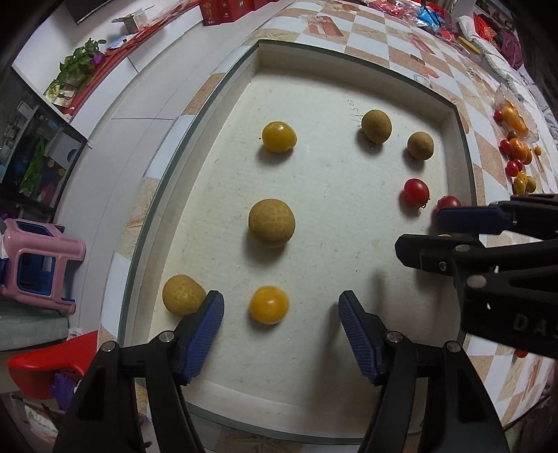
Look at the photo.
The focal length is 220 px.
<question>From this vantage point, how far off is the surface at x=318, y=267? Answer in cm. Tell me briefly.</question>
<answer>Close to 13.1 cm.</answer>
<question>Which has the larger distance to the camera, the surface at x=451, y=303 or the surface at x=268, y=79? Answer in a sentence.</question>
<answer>The surface at x=268, y=79 is further.</answer>
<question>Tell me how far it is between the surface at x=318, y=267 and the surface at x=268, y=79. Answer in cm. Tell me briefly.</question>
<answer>About 17.8 cm.</answer>
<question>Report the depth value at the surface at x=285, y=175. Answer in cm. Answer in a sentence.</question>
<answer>The camera is 14.3 cm from the surface at x=285, y=175.</answer>
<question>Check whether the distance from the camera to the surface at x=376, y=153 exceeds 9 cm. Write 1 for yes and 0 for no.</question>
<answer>1</answer>
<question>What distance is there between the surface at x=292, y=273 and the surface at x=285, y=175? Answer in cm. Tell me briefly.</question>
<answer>~6.6 cm</answer>
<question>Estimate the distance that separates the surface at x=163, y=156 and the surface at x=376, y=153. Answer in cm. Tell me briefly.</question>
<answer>About 17.1 cm apart.</answer>
